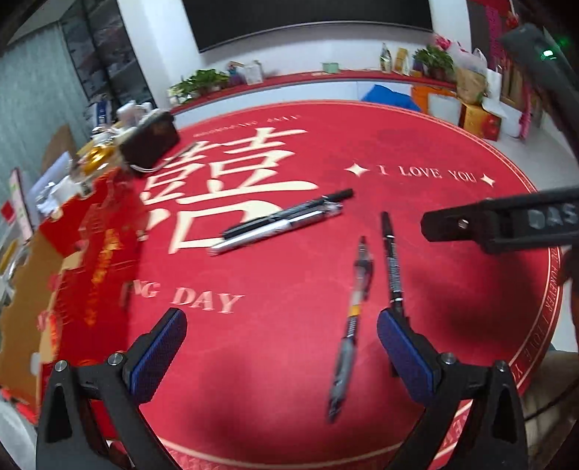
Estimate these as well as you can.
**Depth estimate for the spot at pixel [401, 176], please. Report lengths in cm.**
Depth: 24.1 cm.

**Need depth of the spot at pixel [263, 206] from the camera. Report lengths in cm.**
Roughly 24.4 cm from the viewpoint.

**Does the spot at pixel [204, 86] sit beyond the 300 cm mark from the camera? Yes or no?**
no

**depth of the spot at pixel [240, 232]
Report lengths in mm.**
I'd estimate 213 mm.

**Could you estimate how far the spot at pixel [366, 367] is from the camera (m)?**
Maybe 0.123 m.

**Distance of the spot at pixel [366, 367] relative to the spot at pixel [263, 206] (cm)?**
About 18.5 cm.

